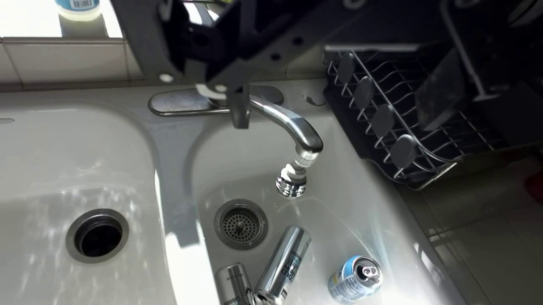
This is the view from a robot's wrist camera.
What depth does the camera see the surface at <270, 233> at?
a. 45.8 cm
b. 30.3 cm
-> a
